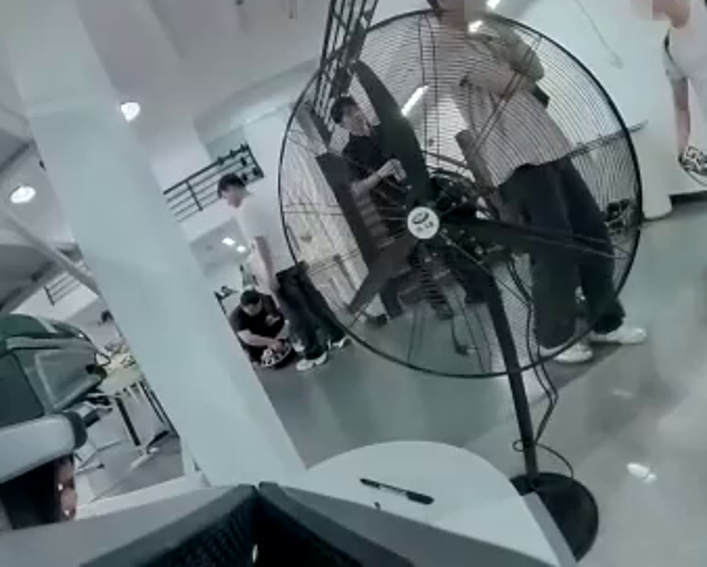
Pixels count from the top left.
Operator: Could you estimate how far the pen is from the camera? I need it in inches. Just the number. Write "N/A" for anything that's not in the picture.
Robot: 18.0
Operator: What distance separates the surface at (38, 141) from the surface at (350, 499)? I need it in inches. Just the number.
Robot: 45.2
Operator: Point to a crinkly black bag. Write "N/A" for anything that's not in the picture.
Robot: N/A
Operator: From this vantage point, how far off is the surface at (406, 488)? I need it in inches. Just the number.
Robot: 18.6
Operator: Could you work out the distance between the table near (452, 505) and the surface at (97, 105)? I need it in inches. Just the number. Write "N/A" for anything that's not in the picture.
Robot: 45.8
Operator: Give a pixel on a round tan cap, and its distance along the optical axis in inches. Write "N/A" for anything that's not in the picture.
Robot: N/A
